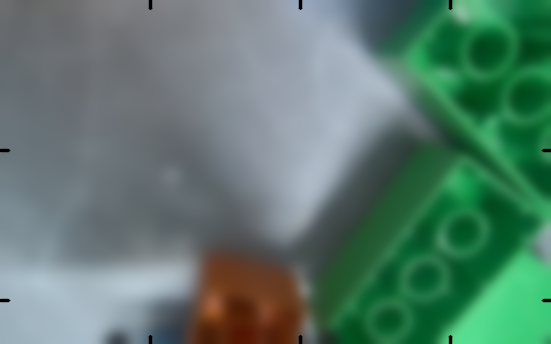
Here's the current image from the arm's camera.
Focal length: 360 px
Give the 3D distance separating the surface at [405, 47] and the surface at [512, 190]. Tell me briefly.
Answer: Looks like 49 millimeters.
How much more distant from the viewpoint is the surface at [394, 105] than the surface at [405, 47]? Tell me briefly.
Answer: Roughly 24 millimeters farther from the camera.
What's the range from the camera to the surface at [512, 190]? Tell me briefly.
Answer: Depth: 109 millimeters.
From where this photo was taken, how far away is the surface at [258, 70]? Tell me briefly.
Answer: About 108 millimeters from the camera.
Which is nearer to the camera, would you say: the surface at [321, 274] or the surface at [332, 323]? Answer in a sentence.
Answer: It's the surface at [332, 323].
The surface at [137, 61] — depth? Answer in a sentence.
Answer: It's about 102 millimeters away.
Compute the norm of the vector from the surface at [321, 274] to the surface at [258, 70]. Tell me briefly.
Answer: 70 millimeters
